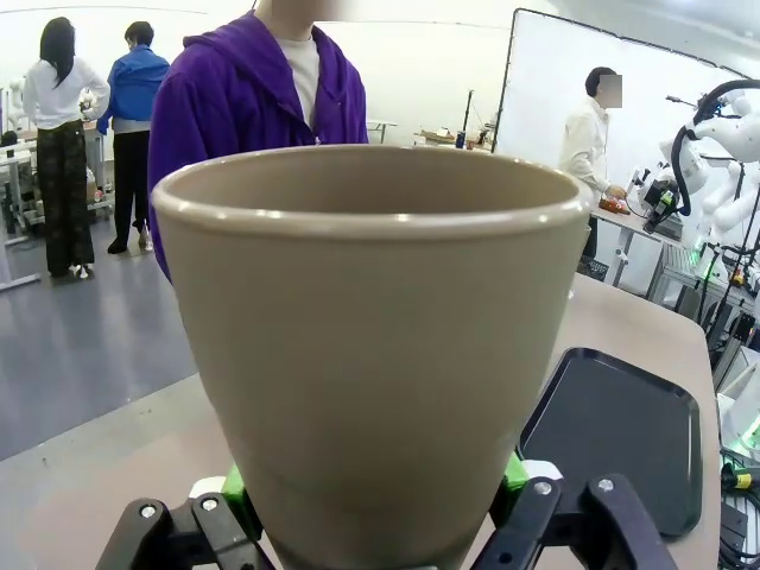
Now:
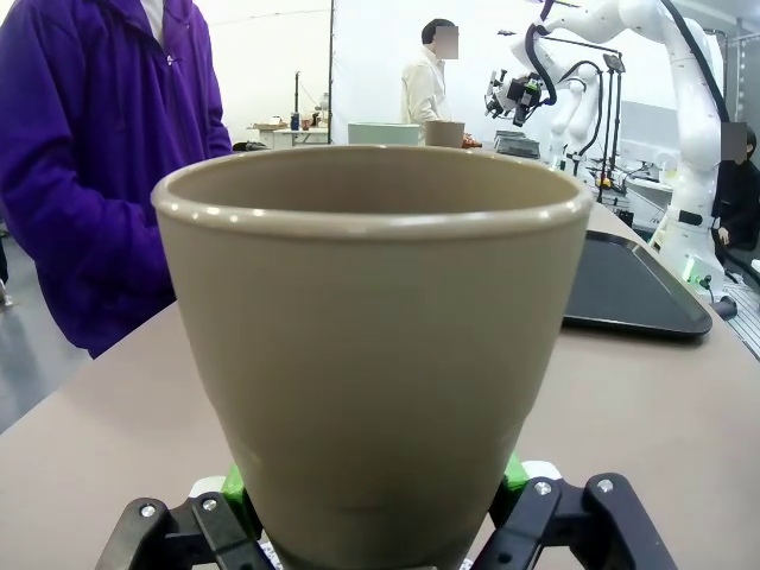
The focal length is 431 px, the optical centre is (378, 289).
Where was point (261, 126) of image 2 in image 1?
[429, 134]
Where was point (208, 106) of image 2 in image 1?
hidden
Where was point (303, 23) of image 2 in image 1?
[483, 39]
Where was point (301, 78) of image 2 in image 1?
[473, 97]
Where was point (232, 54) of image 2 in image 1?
[410, 56]
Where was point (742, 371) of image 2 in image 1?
out of view
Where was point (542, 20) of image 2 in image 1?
[693, 125]
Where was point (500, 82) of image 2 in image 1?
[642, 182]
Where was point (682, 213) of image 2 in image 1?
out of view
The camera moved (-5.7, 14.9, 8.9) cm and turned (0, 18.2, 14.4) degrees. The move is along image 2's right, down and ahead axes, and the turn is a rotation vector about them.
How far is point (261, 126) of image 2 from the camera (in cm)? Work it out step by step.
Same point in image 1: (429, 134)
Lens distortion: too large to triangulate
Depth ≈ 422.1 cm
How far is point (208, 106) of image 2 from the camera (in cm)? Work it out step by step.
Same point in image 1: hidden, so can't triangulate
Depth ≈ 69.6 cm
